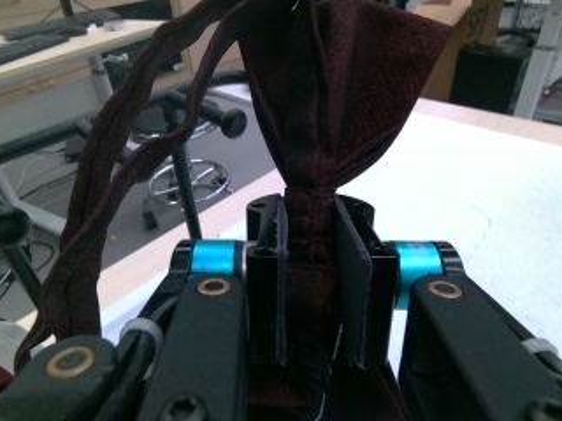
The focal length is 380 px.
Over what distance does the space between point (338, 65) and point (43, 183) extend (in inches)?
80.83

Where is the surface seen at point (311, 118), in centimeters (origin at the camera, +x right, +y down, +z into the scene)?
(0.7, -2.1, 8.7)

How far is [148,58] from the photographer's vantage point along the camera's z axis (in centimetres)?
7.7

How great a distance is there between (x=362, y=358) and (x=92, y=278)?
6.6 cm

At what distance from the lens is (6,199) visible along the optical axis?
4.978ft

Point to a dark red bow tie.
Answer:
[325,97]

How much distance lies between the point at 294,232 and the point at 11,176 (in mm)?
2229

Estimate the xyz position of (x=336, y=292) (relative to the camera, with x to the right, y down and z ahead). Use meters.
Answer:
(0.013, 0.019, 0.090)

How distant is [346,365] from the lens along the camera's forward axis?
8.6 centimetres

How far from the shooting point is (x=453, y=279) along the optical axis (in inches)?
2.93

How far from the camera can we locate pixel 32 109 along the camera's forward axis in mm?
1497

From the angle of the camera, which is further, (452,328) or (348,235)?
(348,235)

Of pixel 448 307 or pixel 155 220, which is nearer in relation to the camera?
pixel 448 307

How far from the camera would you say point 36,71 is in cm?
107.2

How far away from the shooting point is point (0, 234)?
10.5 centimetres

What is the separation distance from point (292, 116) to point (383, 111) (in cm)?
2.1

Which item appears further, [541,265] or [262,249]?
[541,265]

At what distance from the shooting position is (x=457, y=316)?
6.3 centimetres
